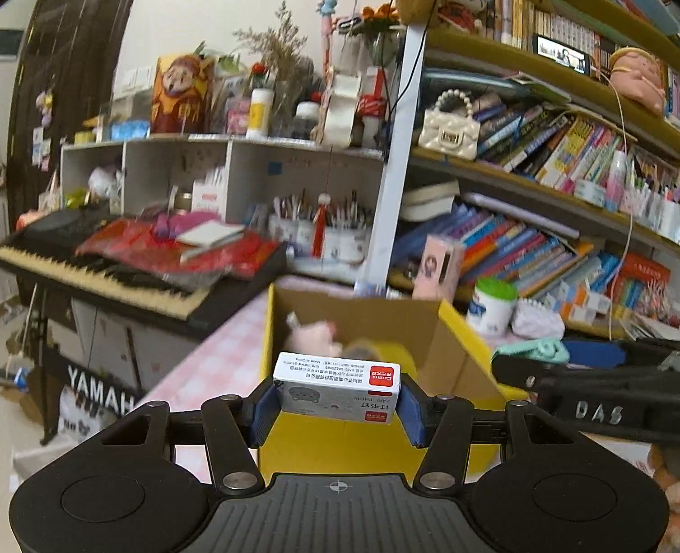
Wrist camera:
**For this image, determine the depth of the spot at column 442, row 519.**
about 4.5 cm

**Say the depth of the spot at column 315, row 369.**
about 13.3 cm

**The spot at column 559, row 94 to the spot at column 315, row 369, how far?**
about 77.2 cm

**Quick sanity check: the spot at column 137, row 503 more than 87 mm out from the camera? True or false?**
false

